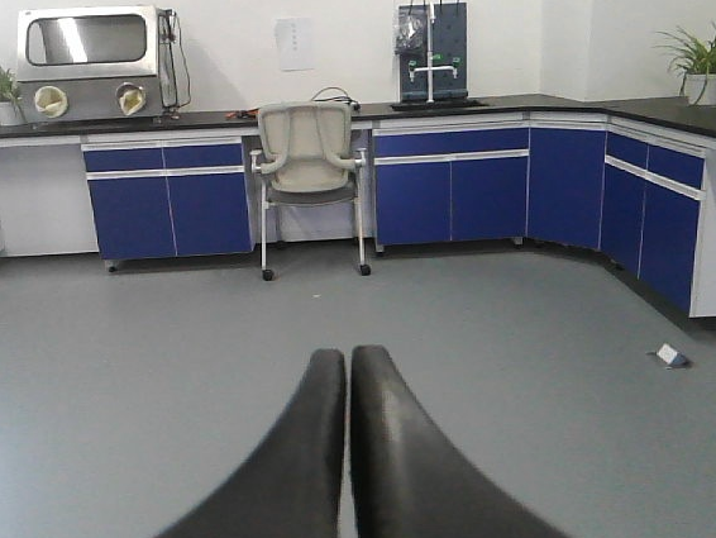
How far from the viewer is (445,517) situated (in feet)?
0.22

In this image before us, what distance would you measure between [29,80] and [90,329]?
138.5cm

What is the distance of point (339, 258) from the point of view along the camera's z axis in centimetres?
330.9

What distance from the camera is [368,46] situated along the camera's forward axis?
353.8cm

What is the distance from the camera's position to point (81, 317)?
2.71 metres

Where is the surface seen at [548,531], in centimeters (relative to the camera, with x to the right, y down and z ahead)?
(1.9, 2.6, 6.5)

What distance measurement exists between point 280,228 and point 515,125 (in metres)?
1.40

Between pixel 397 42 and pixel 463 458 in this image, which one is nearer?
pixel 463 458

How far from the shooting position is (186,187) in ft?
10.08

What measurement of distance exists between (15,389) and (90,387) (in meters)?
0.26

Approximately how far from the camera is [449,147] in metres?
3.08

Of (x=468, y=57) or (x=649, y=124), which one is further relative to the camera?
(x=468, y=57)

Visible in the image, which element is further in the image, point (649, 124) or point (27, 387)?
point (649, 124)

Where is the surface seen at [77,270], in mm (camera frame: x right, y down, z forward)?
(-1497, 5, 3329)

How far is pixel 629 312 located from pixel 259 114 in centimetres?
176.9

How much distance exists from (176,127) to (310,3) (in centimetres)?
111.0

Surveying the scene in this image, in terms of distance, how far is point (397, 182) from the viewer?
3133 mm

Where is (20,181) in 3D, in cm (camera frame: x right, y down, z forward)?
(-180.9, -47.0, 331.7)

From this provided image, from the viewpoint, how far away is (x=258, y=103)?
142.05 inches

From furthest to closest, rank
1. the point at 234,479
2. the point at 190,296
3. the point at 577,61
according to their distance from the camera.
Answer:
the point at 577,61, the point at 190,296, the point at 234,479

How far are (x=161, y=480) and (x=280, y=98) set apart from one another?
2.49 meters

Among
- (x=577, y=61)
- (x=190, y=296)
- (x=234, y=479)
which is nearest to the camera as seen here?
(x=234, y=479)

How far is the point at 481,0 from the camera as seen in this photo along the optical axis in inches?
137.47
